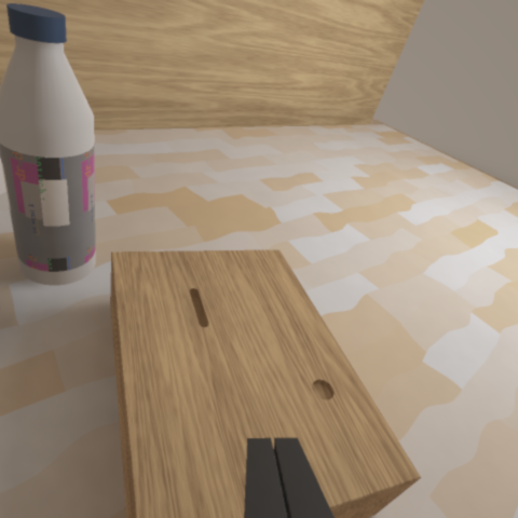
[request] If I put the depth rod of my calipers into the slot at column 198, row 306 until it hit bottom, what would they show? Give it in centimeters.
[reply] 0.7 centimeters.
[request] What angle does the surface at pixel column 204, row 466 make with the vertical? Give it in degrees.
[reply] 90 deg.
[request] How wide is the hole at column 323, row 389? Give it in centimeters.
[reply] 1.3 centimeters.
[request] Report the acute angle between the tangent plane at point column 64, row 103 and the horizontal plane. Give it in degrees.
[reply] 65 deg.
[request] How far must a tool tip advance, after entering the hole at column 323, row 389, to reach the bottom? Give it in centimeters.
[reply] 0.4 centimeters.
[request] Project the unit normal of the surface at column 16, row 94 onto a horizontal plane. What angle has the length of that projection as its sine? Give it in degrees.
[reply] 65 deg.
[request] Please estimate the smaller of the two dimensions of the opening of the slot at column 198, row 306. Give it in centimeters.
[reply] 0.7 centimeters.
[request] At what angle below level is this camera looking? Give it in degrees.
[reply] 36 deg.
